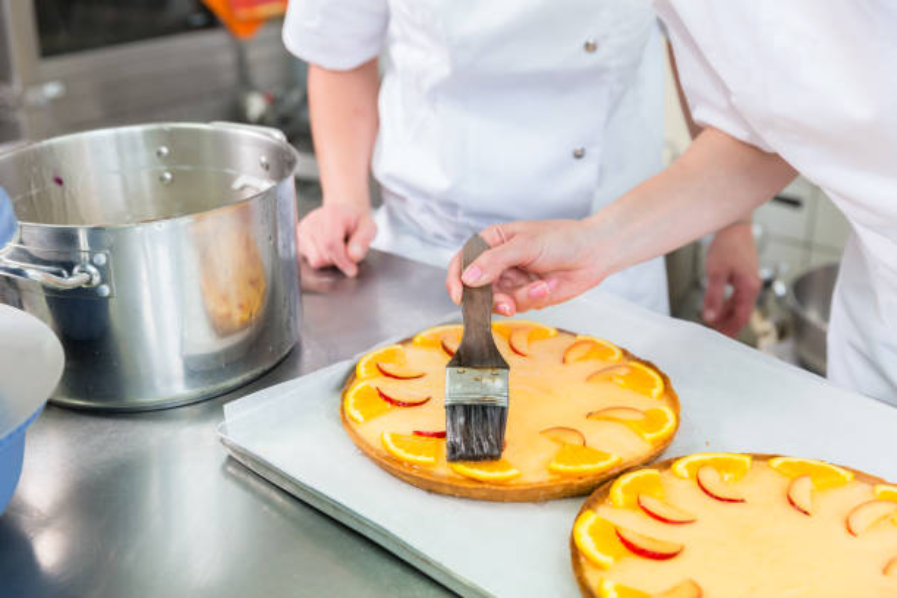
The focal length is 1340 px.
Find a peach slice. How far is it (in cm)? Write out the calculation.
Pixel: (648, 545)
Edge pixels: (617, 535), (680, 551)
Apparent span = sqrt((680 - 617)^2 + (551 - 535)^2) = 65 px
Actual span ≈ 4.8 cm
Distance = focal length * actual span / apparent span = 1340 * 4.8 / 65 = 99.0 cm
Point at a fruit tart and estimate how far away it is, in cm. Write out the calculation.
Pixel: (544, 416)
Edge pixels: (342, 411), (676, 414)
Apparent span = sqrt((676 - 342)^2 + (414 - 411)^2) = 334 px
Actual span ≈ 29.1 cm
Distance = focal length * actual span / apparent span = 1340 * 29.1 / 334 = 116.7 cm
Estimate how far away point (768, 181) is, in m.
1.275
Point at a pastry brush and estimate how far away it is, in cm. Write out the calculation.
Pixel: (475, 375)
Edge pixels: (475, 458), (478, 235)
Apparent span = sqrt((478 - 475)^2 + (458 - 235)^2) = 223 px
Actual span ≈ 18.4 cm
Distance = focal length * actual span / apparent span = 1340 * 18.4 / 223 = 110.6 cm
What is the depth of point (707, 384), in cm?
123.0
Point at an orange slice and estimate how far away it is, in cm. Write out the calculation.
Pixel: (814, 471)
Edge pixels: (770, 462), (850, 480)
Apparent span = sqrt((850 - 770)^2 + (480 - 462)^2) = 82 px
Actual span ≈ 6.5 cm
Distance = focal length * actual span / apparent span = 1340 * 6.5 / 82 = 106.2 cm
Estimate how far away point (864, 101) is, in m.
1.089
